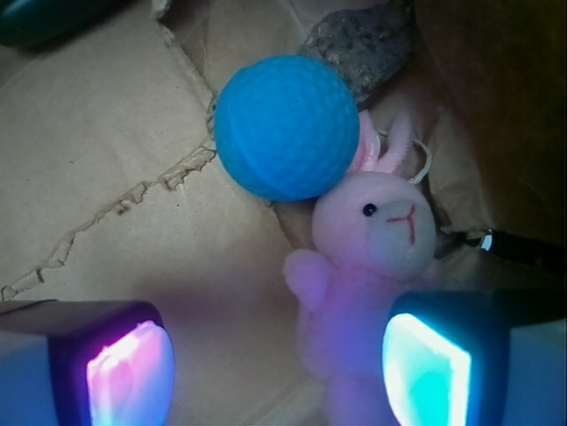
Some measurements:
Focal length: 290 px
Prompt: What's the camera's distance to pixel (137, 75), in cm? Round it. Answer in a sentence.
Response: The z-distance from the camera to pixel (137, 75) is 10 centimetres.

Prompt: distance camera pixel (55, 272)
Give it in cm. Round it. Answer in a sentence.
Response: Looking through the camera, pixel (55, 272) is about 10 centimetres away.

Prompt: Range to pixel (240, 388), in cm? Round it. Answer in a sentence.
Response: The image puts pixel (240, 388) at a depth of 11 centimetres.

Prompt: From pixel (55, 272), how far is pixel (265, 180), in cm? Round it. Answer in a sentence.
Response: Measured in 3D, the distance from pixel (55, 272) to pixel (265, 180) is 8 centimetres.

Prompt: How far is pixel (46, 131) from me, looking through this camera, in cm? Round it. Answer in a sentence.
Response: The estimated depth of pixel (46, 131) from the camera is 10 centimetres.

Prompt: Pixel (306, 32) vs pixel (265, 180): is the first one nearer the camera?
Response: No

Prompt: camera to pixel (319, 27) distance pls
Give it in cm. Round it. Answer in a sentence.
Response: Judging by eye, pixel (319, 27) is 9 centimetres from the camera.

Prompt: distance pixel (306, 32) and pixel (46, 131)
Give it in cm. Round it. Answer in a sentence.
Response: The distance separating pixel (306, 32) and pixel (46, 131) is roughly 10 centimetres.

